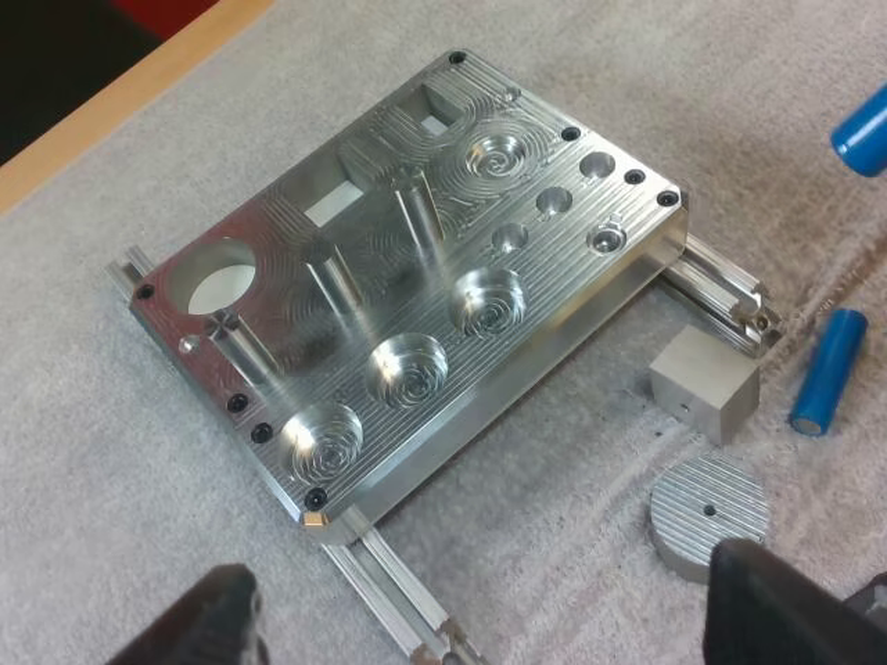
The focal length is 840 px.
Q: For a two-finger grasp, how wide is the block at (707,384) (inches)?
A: roughly 2.1 in
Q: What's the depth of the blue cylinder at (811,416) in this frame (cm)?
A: roughly 39.3 cm
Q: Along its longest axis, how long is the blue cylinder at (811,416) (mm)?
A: roughly 68 mm
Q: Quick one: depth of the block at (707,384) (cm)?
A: roughly 38.4 cm
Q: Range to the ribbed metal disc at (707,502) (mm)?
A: roughly 369 mm
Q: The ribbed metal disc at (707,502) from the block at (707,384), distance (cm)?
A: roughly 5.3 cm
